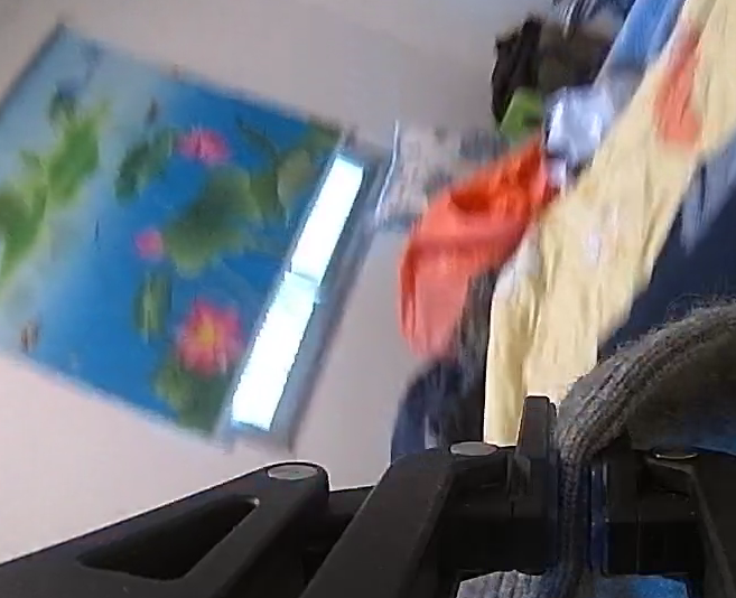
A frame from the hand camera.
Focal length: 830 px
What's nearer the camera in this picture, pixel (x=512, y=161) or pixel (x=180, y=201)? Pixel (x=512, y=161)
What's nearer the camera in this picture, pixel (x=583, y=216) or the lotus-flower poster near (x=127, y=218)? Pixel (x=583, y=216)
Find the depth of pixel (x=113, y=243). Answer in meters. 2.78 m
